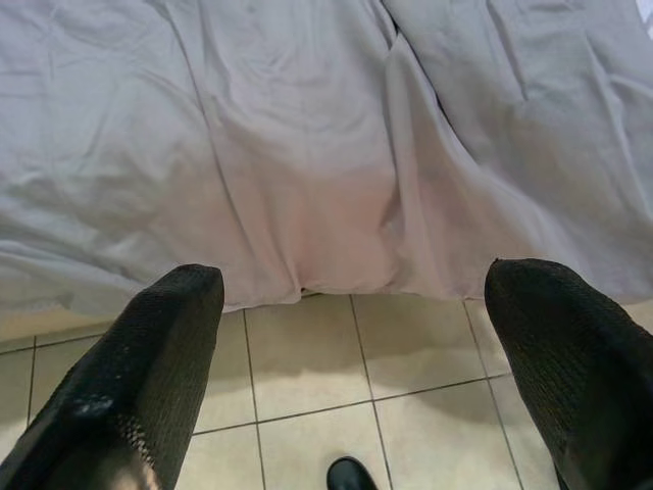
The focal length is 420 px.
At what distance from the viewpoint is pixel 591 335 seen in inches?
2.53

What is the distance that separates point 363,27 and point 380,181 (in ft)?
0.374

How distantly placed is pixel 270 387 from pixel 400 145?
507mm

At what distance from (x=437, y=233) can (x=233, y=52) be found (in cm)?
21.9

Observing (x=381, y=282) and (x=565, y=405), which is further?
(x=381, y=282)

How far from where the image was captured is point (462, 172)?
31.1 cm

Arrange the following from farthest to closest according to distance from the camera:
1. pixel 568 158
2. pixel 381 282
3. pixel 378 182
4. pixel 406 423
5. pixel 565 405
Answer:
pixel 406 423 > pixel 381 282 > pixel 378 182 > pixel 568 158 > pixel 565 405

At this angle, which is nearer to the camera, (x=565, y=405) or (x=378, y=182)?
(x=565, y=405)

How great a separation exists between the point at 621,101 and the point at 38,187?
0.421m

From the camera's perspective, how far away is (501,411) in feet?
2.161

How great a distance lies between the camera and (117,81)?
31.2 centimetres

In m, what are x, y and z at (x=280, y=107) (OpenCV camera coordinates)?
(-0.037, -0.101, 0.305)

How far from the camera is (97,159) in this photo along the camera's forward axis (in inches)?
12.00

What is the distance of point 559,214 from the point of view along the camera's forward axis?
310 millimetres

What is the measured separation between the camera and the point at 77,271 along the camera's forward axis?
1.180ft

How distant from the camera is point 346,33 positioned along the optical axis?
301mm

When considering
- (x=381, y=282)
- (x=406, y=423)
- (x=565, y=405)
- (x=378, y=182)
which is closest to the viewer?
(x=565, y=405)

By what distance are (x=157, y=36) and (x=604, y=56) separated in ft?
1.053

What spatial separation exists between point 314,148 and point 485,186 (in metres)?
0.132

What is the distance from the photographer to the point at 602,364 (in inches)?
2.40

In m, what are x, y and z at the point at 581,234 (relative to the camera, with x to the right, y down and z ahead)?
(0.192, -0.008, 0.312)

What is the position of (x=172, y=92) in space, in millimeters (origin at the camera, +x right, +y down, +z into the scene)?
(-116, -112, 303)

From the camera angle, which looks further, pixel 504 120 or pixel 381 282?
pixel 381 282
